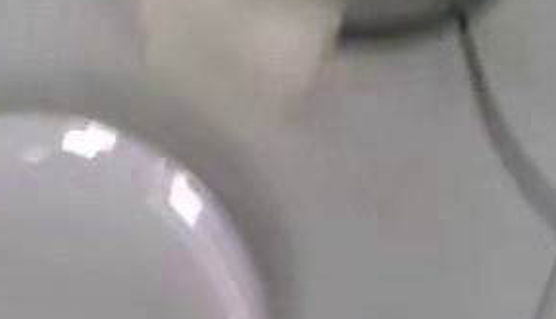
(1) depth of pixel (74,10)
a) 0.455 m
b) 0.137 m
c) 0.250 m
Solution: a
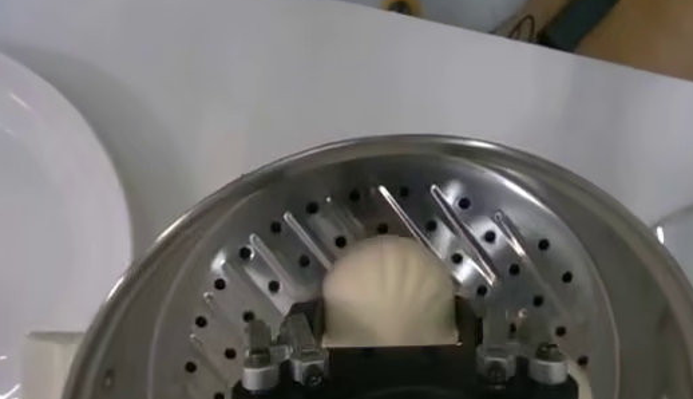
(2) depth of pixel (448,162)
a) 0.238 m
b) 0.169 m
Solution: a
